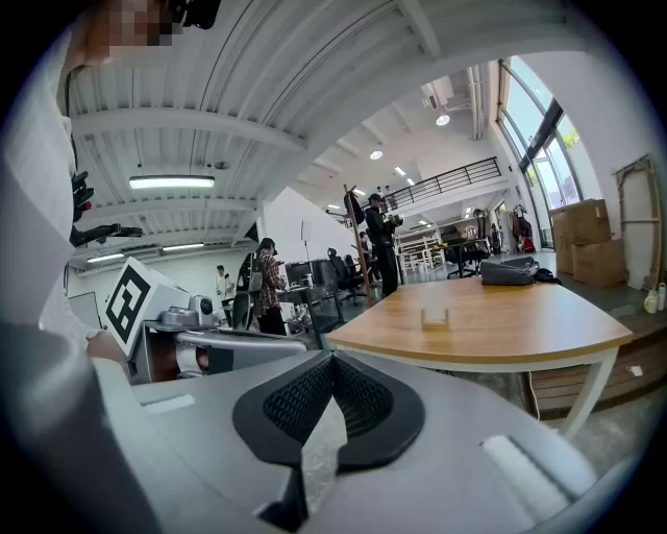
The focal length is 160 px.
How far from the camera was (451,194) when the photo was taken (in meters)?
4.873

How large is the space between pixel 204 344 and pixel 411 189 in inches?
299.23

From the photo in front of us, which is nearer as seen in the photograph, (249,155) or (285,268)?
(249,155)

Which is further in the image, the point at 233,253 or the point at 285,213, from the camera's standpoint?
the point at 233,253

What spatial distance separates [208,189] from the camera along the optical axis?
7.601ft

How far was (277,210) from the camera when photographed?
3.399m

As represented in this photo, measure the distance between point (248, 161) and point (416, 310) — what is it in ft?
9.459

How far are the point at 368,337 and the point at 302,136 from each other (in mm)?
2598

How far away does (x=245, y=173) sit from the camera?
7.460 feet

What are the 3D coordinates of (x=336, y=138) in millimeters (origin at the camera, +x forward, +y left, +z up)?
(1667, -42, 1685)

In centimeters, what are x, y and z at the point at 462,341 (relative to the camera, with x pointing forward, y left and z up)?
(35.6, -37.2, -20.5)

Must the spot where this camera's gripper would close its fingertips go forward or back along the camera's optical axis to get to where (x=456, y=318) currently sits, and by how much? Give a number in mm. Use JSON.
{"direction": "forward", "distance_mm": 380}

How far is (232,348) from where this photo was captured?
0.081 m

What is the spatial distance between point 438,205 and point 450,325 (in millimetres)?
6766

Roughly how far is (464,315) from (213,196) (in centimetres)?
396.9

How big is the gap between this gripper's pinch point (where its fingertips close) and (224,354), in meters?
0.065

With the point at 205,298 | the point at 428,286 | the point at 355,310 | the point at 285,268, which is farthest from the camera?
the point at 285,268

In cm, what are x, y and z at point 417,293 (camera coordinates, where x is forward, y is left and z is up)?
(95.0, -55.0, -15.1)

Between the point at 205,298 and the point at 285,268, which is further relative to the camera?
the point at 285,268

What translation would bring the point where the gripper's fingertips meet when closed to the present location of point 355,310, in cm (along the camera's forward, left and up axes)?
(247.5, -39.3, -61.5)

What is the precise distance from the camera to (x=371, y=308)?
0.896 meters

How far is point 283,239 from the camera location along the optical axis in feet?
11.334

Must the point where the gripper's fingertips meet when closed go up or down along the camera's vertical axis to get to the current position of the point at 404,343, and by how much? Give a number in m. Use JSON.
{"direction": "down", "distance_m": 0.179}

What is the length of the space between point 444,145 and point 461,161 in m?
0.854

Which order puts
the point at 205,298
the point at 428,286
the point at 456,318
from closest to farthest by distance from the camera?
the point at 205,298
the point at 456,318
the point at 428,286

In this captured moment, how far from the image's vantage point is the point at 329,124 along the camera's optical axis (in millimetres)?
1578

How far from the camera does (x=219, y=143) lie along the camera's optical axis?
1.472 meters
